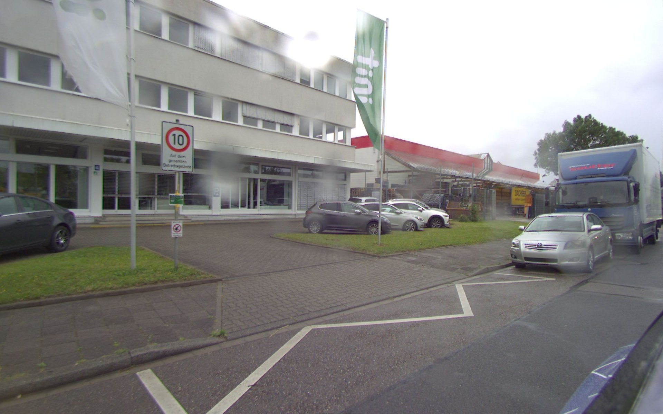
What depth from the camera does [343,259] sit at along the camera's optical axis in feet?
29.1

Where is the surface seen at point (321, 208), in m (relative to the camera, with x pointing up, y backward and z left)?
(-0.25, -14.82, 0.25)

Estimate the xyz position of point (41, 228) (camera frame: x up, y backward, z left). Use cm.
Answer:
(-60, -825, 687)

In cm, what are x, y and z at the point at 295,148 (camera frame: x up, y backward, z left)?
(369, -2428, 223)

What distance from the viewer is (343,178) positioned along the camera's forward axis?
28447mm

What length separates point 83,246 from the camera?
9855 millimetres

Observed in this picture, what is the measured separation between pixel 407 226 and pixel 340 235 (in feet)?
15.2

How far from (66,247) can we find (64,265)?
12.3 ft

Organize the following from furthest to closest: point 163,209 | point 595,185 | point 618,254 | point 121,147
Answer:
point 163,209
point 121,147
point 595,185
point 618,254

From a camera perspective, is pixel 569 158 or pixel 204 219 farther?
pixel 204 219

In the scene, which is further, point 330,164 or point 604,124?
point 604,124

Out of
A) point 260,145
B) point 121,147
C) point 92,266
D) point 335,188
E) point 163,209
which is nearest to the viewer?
point 92,266

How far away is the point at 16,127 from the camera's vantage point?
12.8 metres

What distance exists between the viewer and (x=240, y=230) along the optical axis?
15.1 m

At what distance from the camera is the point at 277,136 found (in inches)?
912

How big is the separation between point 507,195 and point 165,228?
162ft

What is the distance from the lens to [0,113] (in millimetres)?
12500

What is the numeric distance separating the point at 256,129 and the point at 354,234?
449 inches

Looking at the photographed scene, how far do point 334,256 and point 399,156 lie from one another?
36.4 metres

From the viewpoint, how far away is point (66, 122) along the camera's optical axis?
13819 millimetres

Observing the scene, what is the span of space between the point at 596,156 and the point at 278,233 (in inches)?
476

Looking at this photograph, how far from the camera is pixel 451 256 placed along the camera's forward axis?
977 centimetres

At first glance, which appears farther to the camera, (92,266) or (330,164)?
(330,164)
